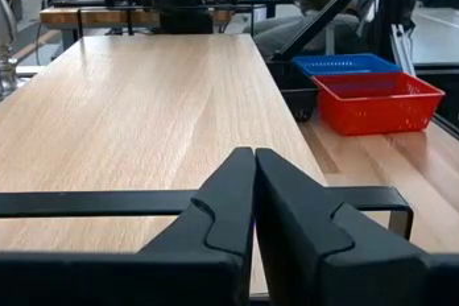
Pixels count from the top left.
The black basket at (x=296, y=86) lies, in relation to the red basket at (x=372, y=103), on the left side of it in the image.
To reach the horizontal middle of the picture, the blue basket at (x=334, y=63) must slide left.
